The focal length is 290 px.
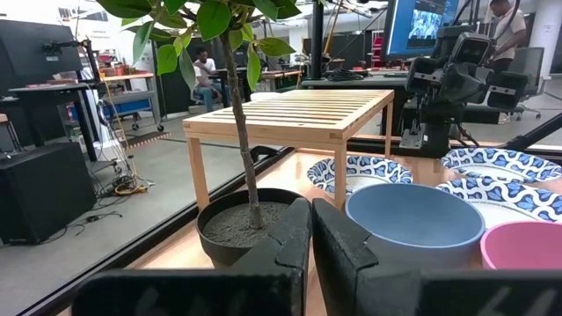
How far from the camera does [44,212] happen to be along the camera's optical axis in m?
1.95

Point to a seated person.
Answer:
(208,70)

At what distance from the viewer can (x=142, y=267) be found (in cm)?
37.2

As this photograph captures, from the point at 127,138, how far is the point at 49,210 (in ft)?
8.08

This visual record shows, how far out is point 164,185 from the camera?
2.68 metres

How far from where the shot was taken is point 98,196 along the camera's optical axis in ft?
8.30

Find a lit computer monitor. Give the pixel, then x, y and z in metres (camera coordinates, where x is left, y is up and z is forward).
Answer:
(420, 24), at (-0.505, 0.483, 1.019)

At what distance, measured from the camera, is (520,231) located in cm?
29.3

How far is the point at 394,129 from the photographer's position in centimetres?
104.5

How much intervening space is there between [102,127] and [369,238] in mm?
3848

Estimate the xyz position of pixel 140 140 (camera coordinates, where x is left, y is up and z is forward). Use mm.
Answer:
(2060, 257, 4179)

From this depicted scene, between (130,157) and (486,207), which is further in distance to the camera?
(130,157)

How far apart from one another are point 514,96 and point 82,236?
7.825 feet

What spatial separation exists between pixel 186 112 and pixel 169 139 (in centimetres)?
82.5

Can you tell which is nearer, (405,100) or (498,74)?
(498,74)

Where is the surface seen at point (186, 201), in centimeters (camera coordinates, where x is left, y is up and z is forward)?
(77.8, -35.7, 236.1)

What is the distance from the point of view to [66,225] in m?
2.09

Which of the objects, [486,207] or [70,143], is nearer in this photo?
[486,207]

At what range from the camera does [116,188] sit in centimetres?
260.4
